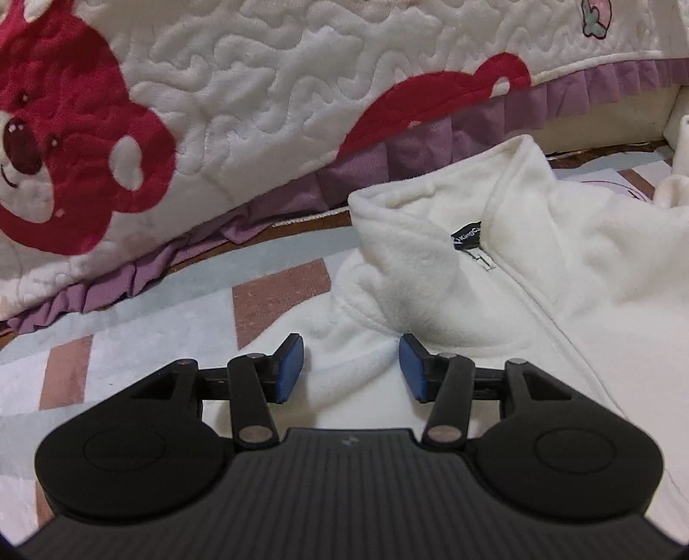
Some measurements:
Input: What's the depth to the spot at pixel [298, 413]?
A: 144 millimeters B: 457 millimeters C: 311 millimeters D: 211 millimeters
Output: A
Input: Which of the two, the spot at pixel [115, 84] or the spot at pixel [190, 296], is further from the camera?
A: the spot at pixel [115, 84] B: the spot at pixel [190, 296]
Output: B
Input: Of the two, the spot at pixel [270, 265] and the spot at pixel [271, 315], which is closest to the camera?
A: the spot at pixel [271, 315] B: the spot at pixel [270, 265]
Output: A
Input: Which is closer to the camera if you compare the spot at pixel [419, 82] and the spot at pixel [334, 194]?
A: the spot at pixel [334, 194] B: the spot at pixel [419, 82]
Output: B
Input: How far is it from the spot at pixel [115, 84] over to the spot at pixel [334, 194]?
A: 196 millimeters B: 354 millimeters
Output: A
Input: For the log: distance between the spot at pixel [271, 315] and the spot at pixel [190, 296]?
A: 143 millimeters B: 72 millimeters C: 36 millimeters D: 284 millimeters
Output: B
